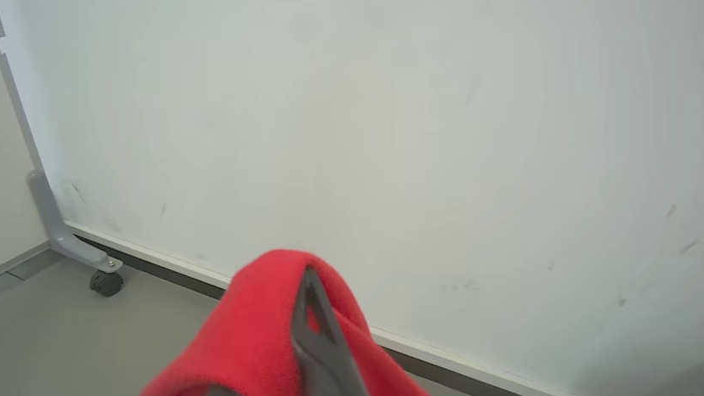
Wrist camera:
[INFO] point (675,87)-point (462,377) closer to camera: point (675,87)
[INFO] distance between point (462,377) and point (276,151) (millimeters): 478
[INFO] viewer distance to point (176,113) (millimeters): 689
[INFO] which farther point (114,335) or point (562,286): point (114,335)
